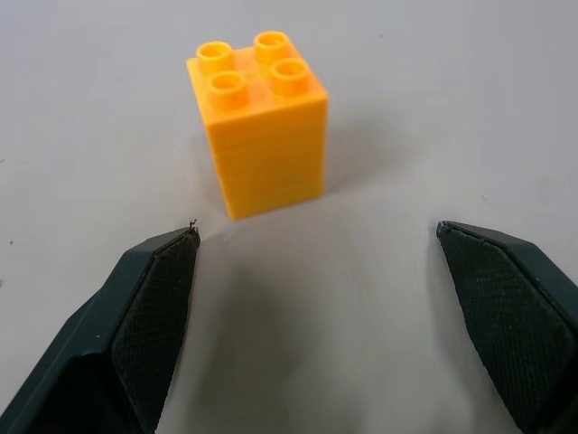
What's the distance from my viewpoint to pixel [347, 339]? I'd say 8.7 centimeters.
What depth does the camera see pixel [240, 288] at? Pixel [240, 288] sits about 9.6 centimeters away.
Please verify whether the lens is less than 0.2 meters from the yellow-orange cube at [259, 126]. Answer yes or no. yes
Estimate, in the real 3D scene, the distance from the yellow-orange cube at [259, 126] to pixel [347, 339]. Estimated: 5.6 centimeters.
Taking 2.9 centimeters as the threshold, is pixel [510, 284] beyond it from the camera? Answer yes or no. yes
